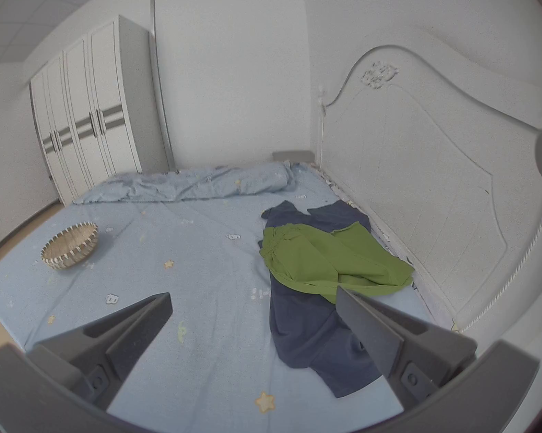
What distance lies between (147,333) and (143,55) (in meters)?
2.203

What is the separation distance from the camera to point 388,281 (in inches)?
15.35

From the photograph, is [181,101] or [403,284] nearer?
[403,284]

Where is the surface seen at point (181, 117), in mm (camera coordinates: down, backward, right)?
(-1046, -1554, -927)

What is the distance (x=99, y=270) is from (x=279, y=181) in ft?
2.872

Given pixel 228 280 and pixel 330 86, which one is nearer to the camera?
pixel 228 280

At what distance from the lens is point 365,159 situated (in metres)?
0.688

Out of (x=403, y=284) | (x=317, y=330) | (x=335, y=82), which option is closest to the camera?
(x=317, y=330)

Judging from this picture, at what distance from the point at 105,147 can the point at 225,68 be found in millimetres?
1390

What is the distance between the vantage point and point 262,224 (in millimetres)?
682

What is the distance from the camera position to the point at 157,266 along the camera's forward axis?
47.7 centimetres

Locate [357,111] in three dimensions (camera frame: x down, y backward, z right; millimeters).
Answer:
(-450, -673, 392)

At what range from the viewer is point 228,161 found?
1.837 meters

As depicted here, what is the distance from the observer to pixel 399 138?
0.467m

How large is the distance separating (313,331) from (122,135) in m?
1.831

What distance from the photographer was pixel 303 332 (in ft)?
1.057

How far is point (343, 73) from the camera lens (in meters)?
0.715

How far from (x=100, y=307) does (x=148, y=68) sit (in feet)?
6.811

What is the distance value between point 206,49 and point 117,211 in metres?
1.697

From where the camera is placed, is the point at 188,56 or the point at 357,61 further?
the point at 188,56

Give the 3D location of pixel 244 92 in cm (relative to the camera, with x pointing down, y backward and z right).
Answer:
(-121.7, -149.8, -23.6)

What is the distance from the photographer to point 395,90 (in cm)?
42.0

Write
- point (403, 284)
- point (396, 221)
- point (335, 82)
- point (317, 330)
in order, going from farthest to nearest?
point (335, 82) > point (396, 221) > point (403, 284) > point (317, 330)
